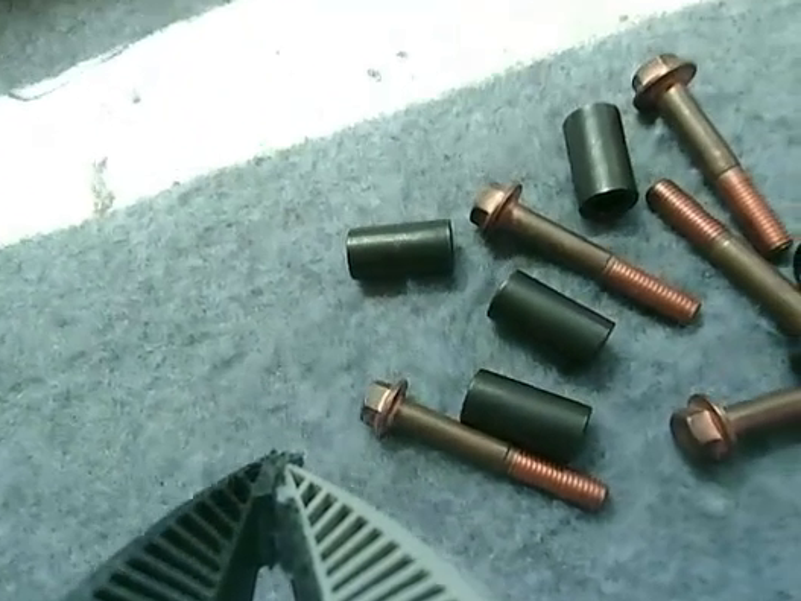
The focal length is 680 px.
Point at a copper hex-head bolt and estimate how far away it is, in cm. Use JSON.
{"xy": [660, 82], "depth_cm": 22.0}
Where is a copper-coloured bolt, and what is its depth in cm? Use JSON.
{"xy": [707, 429], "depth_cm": 18.2}
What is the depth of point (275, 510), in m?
0.12
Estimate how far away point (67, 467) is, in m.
0.24
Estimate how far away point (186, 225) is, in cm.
26.3
